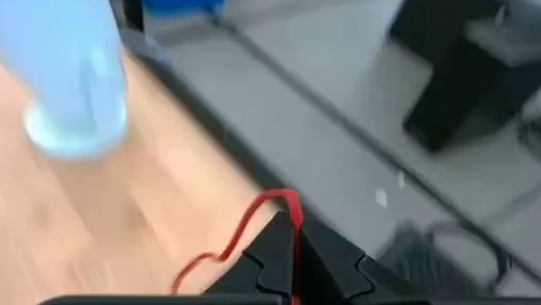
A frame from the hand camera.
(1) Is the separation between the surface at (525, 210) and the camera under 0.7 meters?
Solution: No.
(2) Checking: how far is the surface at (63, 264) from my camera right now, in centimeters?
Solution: 27.6 centimeters.
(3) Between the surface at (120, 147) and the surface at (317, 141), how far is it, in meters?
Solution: 1.360 meters.
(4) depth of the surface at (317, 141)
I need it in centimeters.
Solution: 167.3 centimeters.
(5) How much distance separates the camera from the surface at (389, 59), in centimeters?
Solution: 232.9 centimeters.
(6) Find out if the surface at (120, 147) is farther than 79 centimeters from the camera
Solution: No.
